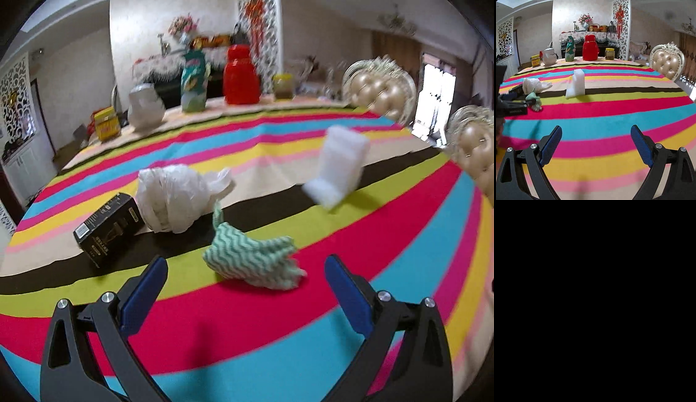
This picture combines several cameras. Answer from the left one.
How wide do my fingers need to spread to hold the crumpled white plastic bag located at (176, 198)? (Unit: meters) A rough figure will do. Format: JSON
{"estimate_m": 0.07}

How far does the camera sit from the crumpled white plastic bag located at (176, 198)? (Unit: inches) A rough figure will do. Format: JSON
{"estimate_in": 7}

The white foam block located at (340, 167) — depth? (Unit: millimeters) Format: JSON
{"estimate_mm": 208}

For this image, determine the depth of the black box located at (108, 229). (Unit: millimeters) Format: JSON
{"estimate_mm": 159}

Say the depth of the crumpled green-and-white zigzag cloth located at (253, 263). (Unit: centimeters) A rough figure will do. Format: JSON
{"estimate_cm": 13}

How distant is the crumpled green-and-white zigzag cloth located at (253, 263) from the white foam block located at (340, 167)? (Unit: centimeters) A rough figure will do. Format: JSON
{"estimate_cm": 16}

